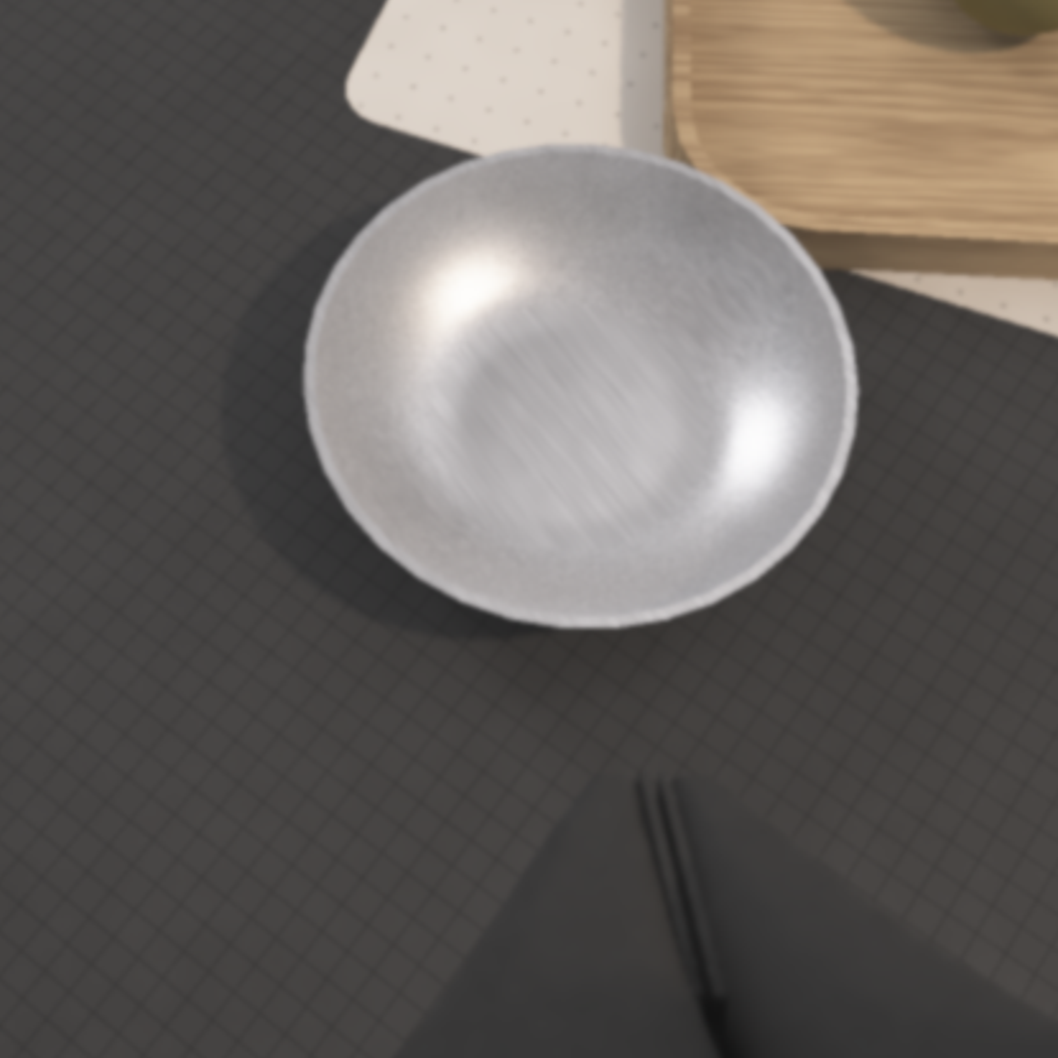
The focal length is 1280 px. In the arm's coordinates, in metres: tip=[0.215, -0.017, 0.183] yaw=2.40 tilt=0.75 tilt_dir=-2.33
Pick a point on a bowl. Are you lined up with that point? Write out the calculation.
Bowl: at (579, 386)
Where the gripper would land if lowered straight down: (509, 988)
Gap right in the image ≈ 0.022 m
Gap up in the image ≈ 0.180 m
Image right, in the arm's axes = (cos(yaw), sin(yaw)) = (cos(2.40), sin(2.40)) = (-0.737, 0.675)
Image up, in the arm's axes = (-sin(yaw), cos(yaw)) = (-0.675, -0.737)
Move = gap right × image right + gap up × image up = 0.022 × (-0.737, 0.675) + 0.180 × (-0.675, -0.737) = (-0.138, -0.118) m
New position = tip + move = (0.215, -0.017) + (-0.138, -0.118) = (0.077, -0.135) m
Distance to move = √((-0.138)² + (-0.118)²) = 0.182 m
Lined up (within 0.02 m)? 0.182 ≥ 0.02, so no
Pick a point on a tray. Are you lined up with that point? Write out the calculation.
Tray: at (972, 131)
Where the gripper would land if lowered straight down: (509, 988)
Gap right in the image ≈ 0.157 m
Gap up in the image ≈ 0.280 m
Image right, in the arm's axes = (cos(yaw), sin(yaw)) = (cos(2.40), sin(2.40)) = (-0.737, 0.675)
Image up, in the arm's axes = (-sin(yaw), cos(yaw)) = (-0.675, -0.737)
Move = gap right × image right + gap up × image up = 0.157 × (-0.737, 0.675) + 0.280 × (-0.675, -0.737) = (-0.305, -0.100) m
New position = tip + move = (0.215, -0.017) + (-0.305, -0.100) = (-0.090, -0.117) m
Distance to move = √((-0.305)² + (-0.100)²) = 0.321 m
Lined up (within 0.02 m)? 0.321 ≥ 0.02, so no
